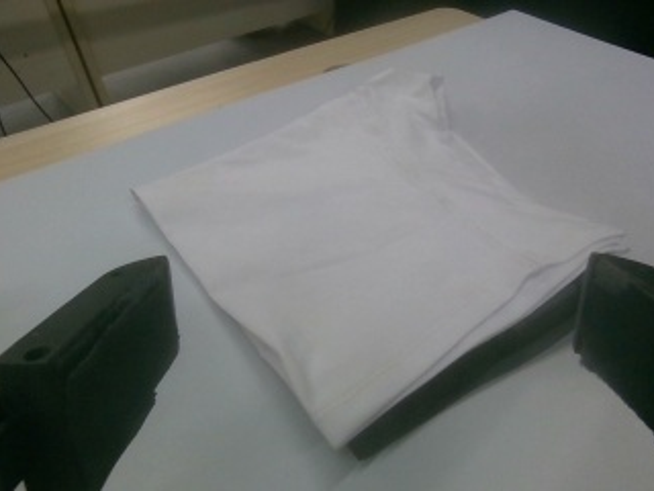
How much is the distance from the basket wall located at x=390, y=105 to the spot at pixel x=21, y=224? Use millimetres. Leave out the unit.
can't see any basket wall
Locate a folded white cloth with one point.
x=379, y=254
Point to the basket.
not in frame
